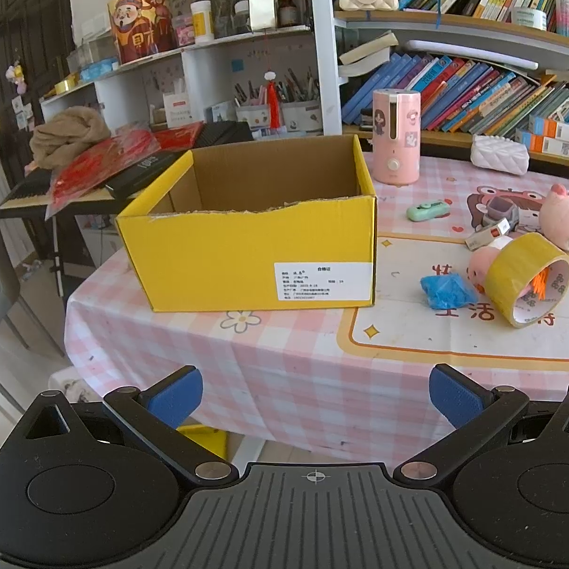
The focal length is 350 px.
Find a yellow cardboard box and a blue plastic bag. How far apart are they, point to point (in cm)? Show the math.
Yellow cardboard box: pixel (264, 225), depth ≈ 29.0 cm
Blue plastic bag: pixel (450, 290), depth ≈ 32.6 cm
Difference in the image plane ≈ 18.3 cm
Depth difference = 32.6 − 29.0 = 3.6 cm
Total distance = √(difference in the image plane² + depth difference²) = √(18.3² + 3.6²) = 18.7 cm
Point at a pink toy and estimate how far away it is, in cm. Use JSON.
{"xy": [568, 220], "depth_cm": 36.7}
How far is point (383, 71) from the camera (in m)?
0.705
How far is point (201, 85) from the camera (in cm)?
86.7
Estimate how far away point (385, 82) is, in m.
0.721
